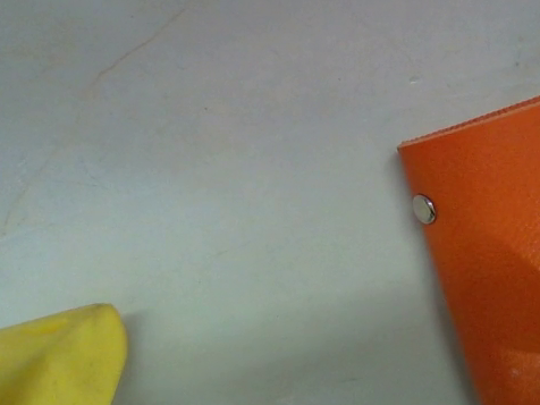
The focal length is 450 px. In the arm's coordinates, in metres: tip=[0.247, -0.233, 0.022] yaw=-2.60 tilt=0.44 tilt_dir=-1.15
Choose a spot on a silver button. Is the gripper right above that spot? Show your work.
Silver button: pixel (424, 211)
Spot straight below the gripper: (344, 313)
Offset right in the picture ~ 0.017 m
Offset up in the picture ~ 0.024 m
Picture right, in the arm's axes = (cos(yaw), sin(yaw)) = (cos(-2.60), sin(-2.60)) = (-0.857, -0.516)
Picture up, in the arm's axes = (-sin(yaw), cos(yaw)) = (0.516, -0.857)
Move = offset right * picture right + offset up * picture up = 0.017 * (-0.857, -0.516) + 0.024 * (0.516, -0.857) = (-0.002, -0.029) m
New position = tip + move = (0.247, -0.233) + (-0.002, -0.029) = (0.245, -0.262) m
Distance to move = sqrt((-0.002)**2 + (-0.029)**2) = 0.029 m
Lined up (within 0.02 m)? 0.029 >= 0.02, so no
